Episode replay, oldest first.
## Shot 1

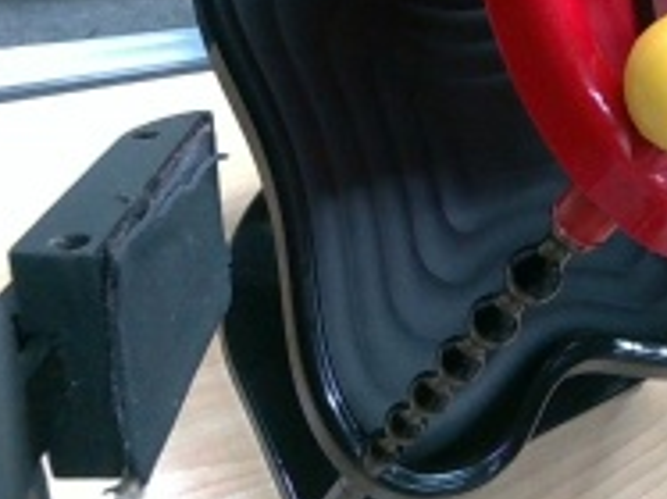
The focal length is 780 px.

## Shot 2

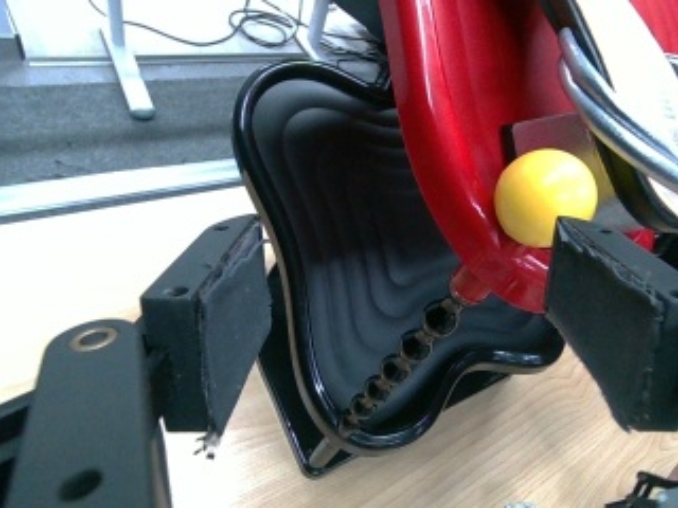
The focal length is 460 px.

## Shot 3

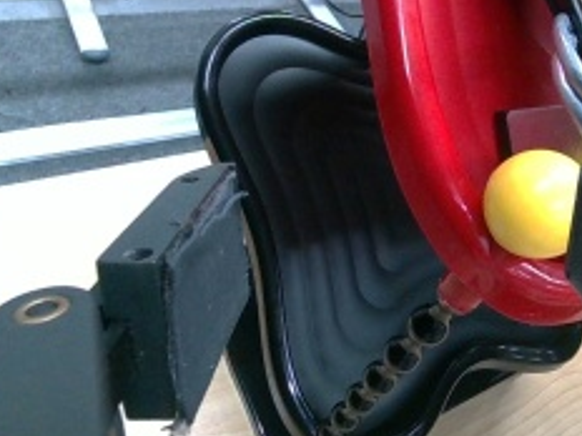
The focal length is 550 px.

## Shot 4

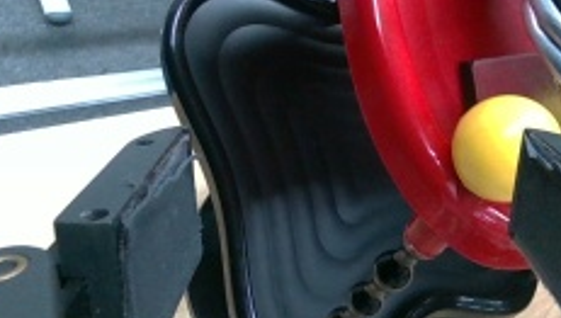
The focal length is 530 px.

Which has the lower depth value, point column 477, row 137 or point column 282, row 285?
Point column 477, row 137 is in front.
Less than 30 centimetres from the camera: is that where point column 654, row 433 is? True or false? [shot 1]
false
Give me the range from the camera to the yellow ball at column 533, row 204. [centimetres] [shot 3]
I'd say 13.9 centimetres.
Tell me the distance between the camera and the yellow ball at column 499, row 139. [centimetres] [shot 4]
Somewhere near 14.1 centimetres.
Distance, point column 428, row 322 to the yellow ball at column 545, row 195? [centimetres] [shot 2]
I'd say 8.9 centimetres.
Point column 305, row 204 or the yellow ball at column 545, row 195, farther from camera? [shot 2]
That's point column 305, row 204.
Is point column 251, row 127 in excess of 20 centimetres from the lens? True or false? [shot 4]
true
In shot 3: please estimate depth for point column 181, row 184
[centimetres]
It's 10.3 centimetres away.
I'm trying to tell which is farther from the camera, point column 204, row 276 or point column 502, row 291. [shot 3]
That would be point column 502, row 291.
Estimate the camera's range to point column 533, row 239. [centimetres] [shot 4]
Looks like 9.5 centimetres.
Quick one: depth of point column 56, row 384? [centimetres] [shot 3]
I'd say 6.3 centimetres.
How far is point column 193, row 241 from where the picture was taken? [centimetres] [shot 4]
I'd say 10.6 centimetres.
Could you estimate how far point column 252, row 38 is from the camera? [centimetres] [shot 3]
Estimated at 36.2 centimetres.
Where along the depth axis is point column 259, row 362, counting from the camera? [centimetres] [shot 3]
I'd say 44.8 centimetres.
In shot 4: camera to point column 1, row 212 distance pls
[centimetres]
The camera is 45.2 centimetres from point column 1, row 212.
